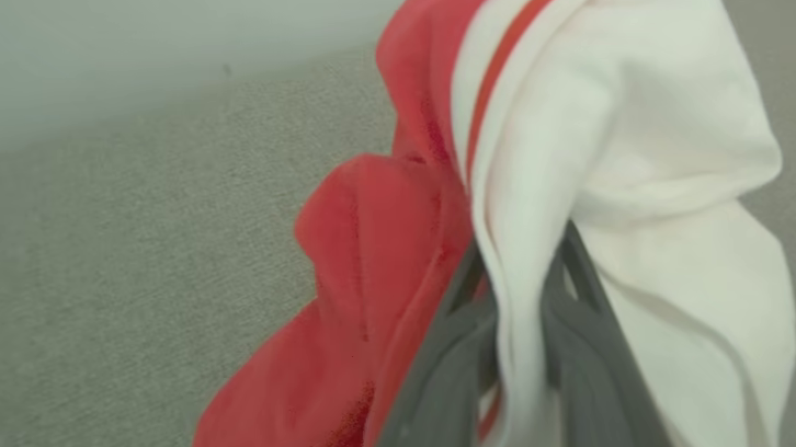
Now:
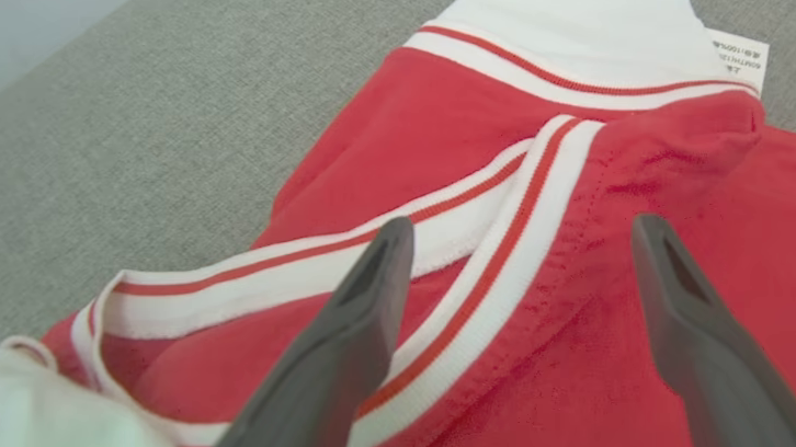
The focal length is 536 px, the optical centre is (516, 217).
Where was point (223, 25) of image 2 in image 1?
hidden
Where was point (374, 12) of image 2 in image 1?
hidden
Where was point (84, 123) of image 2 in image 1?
[342, 147]
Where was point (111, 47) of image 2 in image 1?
[364, 96]
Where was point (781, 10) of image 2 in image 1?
out of view
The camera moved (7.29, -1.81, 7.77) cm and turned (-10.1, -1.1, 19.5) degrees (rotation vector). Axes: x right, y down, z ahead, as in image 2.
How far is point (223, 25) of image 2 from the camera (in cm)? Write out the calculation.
In image 1: hidden, so can't triangulate
Estimated depth ≈ 24.6 cm
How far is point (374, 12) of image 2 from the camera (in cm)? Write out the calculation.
In image 1: hidden, so can't triangulate
Estimated depth ≈ 23.8 cm
